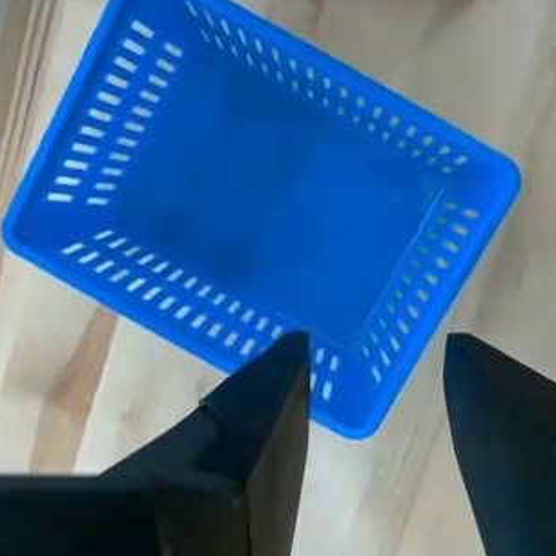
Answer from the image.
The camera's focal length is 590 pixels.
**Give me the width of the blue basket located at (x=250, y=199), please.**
about 15 centimetres

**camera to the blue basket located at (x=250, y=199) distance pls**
about 26 centimetres

